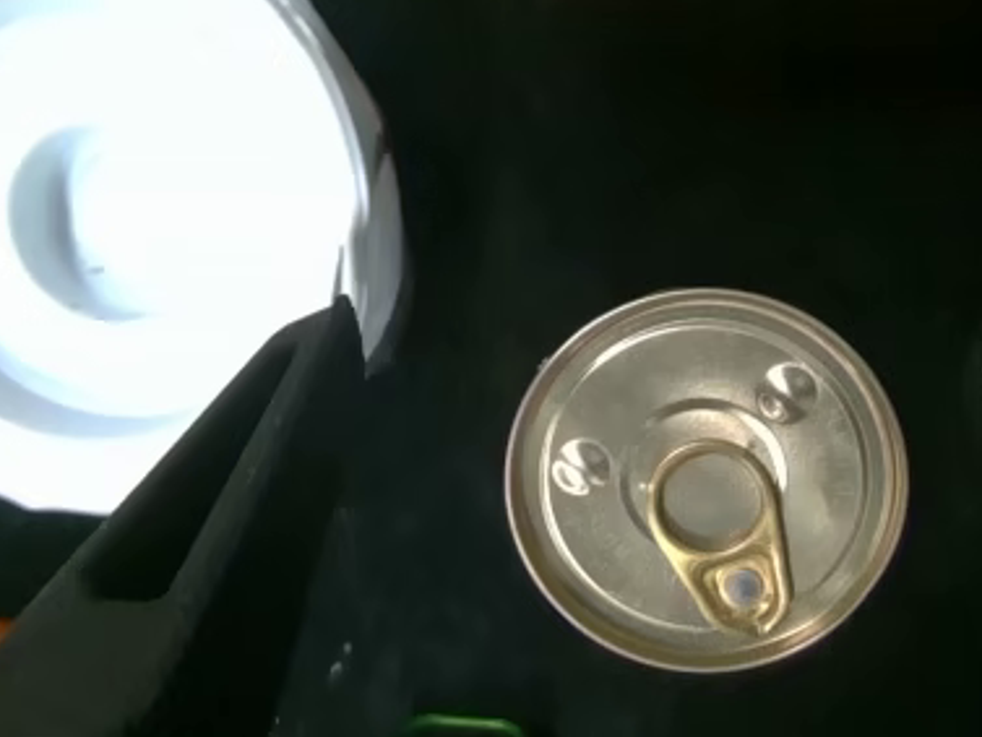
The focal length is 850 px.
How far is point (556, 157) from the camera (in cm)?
16.5
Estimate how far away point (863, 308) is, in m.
0.16
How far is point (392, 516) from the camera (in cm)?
18.2
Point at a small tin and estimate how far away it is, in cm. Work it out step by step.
Position in the image: (704, 454)
Edge pixels: (529, 569), (880, 393)
Span in the image = sqrt((880 - 529)^2 + (569 - 393)^2) = 393 px
Real span: about 6.6 cm
Depth = focal length * real span / span in the image = 850 * 6.6 / 393 = 14.3 cm
